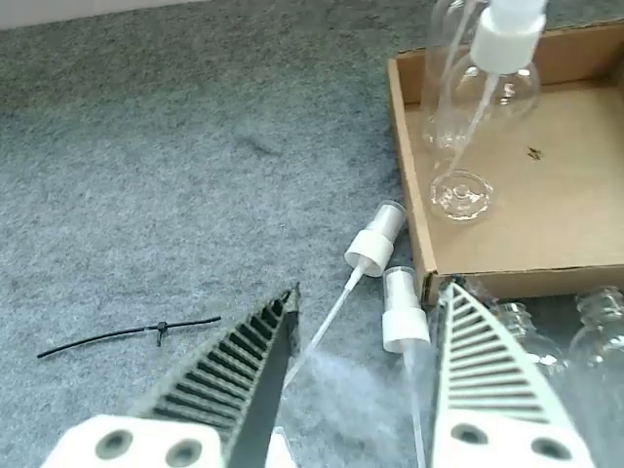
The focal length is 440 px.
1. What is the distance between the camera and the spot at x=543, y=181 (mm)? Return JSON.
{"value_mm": 262}
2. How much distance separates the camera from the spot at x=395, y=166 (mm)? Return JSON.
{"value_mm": 286}
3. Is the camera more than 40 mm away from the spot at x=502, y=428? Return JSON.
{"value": true}
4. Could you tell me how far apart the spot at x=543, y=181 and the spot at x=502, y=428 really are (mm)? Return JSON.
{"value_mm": 225}
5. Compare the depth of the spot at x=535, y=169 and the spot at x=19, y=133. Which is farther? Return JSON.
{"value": "spot at x=19, y=133"}
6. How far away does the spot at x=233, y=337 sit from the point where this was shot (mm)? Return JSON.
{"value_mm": 110}
